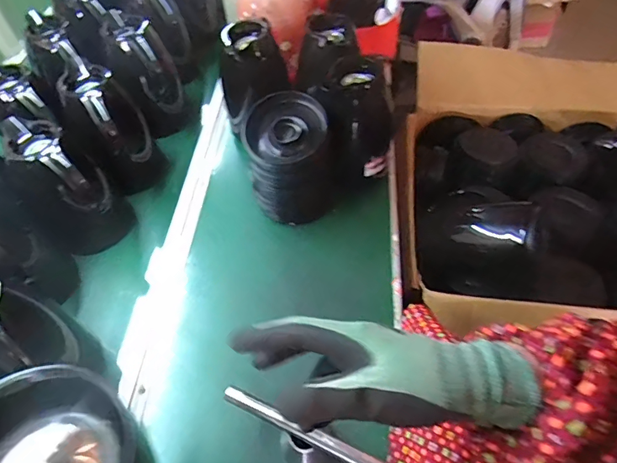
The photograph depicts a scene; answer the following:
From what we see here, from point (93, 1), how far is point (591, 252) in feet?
3.374

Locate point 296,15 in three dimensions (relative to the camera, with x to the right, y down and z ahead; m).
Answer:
(-0.023, -0.419, 0.853)

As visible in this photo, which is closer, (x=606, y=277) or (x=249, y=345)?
(x=249, y=345)

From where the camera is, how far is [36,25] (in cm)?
80.7

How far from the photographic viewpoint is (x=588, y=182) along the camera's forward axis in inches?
33.47

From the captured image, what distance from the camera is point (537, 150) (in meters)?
0.863

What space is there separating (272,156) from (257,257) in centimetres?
17.2

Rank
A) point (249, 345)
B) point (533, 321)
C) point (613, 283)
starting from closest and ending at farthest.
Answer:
point (249, 345)
point (533, 321)
point (613, 283)

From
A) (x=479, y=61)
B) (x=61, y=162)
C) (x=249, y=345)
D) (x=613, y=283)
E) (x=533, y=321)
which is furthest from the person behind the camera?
(x=479, y=61)

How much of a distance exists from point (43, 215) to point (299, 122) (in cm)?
41.1

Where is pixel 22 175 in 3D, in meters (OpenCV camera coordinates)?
(-0.415, -0.081, 0.630)

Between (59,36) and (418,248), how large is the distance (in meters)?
0.729

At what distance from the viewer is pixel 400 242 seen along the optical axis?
71.5 cm

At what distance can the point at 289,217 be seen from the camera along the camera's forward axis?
729 millimetres

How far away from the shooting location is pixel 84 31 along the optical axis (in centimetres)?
88.4

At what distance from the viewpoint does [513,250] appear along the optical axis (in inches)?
26.49

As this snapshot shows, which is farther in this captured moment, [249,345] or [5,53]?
[5,53]

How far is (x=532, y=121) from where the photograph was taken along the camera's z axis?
0.910m

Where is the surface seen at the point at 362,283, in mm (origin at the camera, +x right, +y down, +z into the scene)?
(85, 82, 692)

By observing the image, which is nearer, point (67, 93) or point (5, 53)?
point (67, 93)

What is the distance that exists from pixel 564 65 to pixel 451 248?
0.601 metres

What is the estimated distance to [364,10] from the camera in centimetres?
96.6

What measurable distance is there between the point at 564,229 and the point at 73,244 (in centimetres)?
82.0
